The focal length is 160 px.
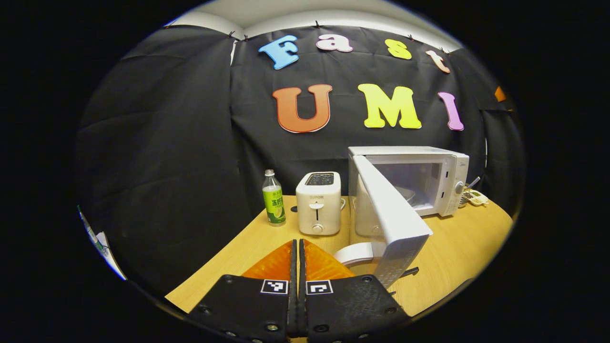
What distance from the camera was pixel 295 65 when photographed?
628 mm

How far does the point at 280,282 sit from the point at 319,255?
49 mm

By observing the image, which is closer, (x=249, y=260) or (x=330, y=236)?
(x=249, y=260)

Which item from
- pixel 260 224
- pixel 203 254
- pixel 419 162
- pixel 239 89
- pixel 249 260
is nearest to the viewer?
pixel 249 260

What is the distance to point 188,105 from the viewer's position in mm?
451

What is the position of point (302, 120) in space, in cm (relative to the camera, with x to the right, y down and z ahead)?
(-0.9, -28.0, 67.8)

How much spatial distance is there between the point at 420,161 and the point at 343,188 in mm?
425

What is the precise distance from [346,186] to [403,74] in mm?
816

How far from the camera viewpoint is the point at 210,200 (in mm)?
597

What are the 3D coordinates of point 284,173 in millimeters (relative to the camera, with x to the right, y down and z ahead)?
(-95, 0, 731)

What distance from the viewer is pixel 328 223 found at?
367 millimetres

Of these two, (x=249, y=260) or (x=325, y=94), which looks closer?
(x=249, y=260)

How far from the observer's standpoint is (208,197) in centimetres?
58.6

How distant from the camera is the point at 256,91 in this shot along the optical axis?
2.174ft

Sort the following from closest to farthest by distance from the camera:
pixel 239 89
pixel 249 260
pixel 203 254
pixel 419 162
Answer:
pixel 249 260
pixel 419 162
pixel 203 254
pixel 239 89

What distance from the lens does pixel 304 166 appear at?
71.7 cm

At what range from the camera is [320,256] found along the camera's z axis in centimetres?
10.4

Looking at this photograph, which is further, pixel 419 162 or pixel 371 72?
pixel 371 72

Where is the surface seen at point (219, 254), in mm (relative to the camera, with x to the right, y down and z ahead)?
(-217, 237, 292)

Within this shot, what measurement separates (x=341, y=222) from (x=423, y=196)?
322mm

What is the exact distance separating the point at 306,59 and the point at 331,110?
395mm

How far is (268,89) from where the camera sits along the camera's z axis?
66.3cm

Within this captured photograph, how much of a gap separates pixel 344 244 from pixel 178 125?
757mm
